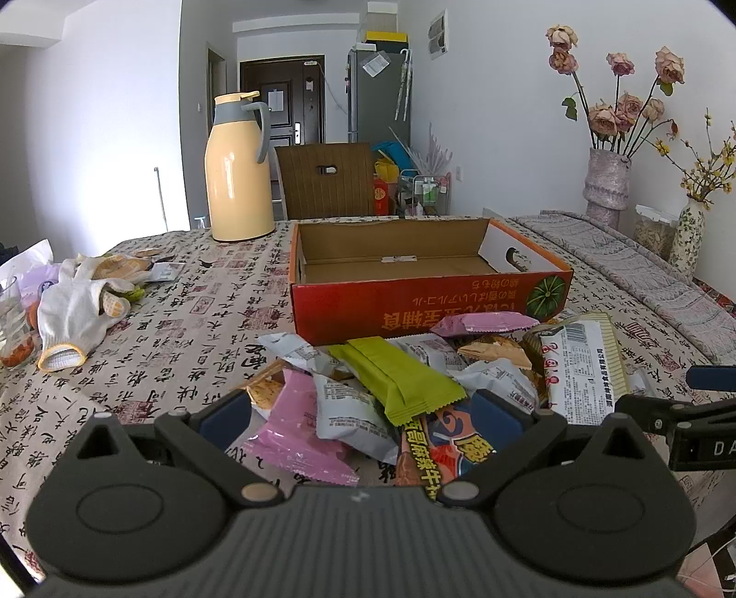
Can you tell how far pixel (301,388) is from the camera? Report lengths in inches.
It's about 9.4 in away.
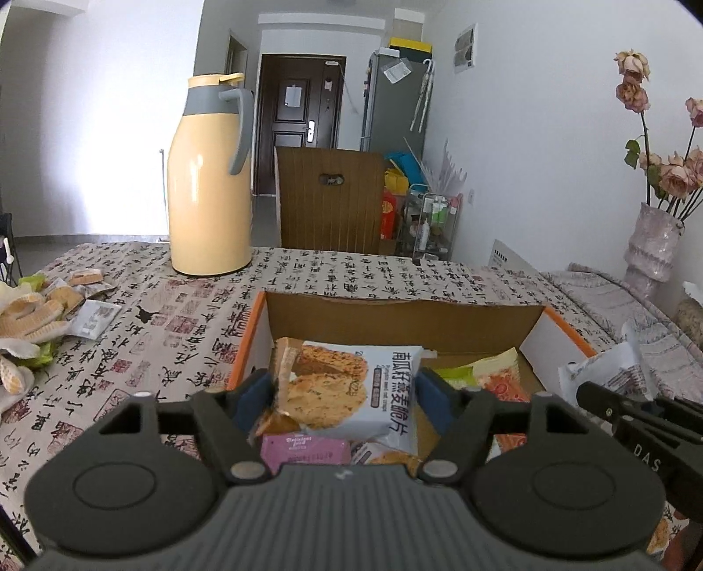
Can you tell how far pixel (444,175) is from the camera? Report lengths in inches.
It's about 88.6 in away.
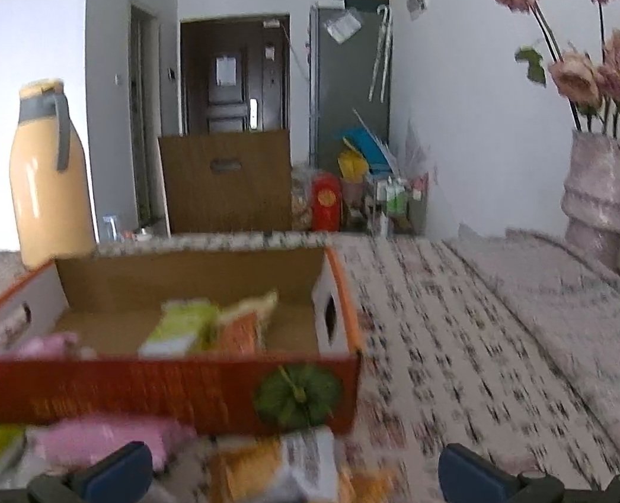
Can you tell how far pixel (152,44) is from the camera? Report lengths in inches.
It's about 148.1 in away.
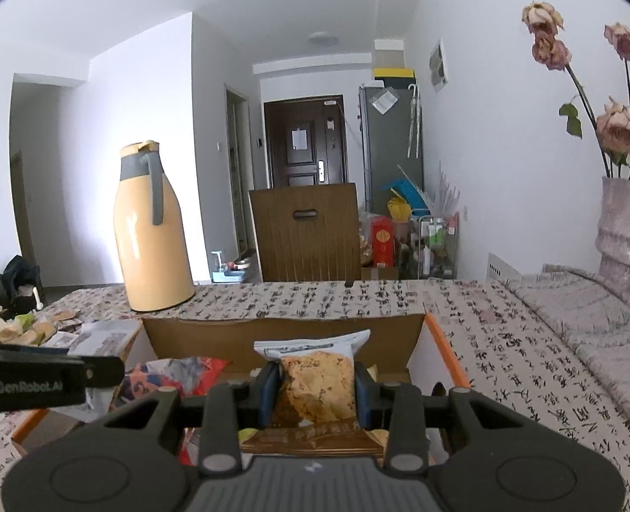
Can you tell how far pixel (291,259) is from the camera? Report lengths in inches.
It's about 45.8 in away.
